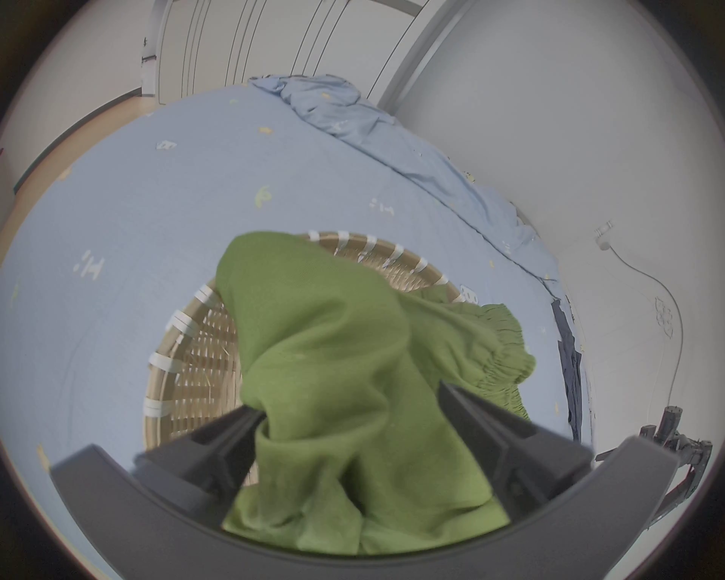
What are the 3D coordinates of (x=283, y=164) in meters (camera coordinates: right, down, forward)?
(-0.134, -0.214, 0.283)

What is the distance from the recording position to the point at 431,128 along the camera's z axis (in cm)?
107.6

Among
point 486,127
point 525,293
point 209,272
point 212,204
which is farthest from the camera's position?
point 486,127

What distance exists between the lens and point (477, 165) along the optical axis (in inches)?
46.95

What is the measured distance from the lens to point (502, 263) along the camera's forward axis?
1.665 ft

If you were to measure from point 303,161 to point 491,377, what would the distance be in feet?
1.330

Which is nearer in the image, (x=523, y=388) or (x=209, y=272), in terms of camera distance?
(x=209, y=272)

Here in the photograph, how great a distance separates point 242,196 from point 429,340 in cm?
27.6

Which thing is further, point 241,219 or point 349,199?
point 349,199

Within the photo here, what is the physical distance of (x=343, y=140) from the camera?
0.412m

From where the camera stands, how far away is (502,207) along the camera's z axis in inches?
25.25

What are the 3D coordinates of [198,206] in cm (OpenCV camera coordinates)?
(-20.1, -10.2, 18.4)

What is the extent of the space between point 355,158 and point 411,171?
0.147 m

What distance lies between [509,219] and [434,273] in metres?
0.715

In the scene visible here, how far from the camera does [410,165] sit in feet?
1.465

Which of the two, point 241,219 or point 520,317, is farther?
point 520,317

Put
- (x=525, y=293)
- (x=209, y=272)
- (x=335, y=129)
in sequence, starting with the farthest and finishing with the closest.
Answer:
(x=525, y=293), (x=335, y=129), (x=209, y=272)

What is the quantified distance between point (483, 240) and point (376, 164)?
370mm

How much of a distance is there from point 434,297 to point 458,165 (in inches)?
61.08

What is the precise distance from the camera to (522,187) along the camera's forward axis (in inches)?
47.29

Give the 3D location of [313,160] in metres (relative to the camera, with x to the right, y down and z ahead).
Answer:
(-0.092, -0.246, 0.324)

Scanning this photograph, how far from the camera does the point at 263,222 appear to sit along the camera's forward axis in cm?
21.7

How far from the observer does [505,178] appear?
1192mm
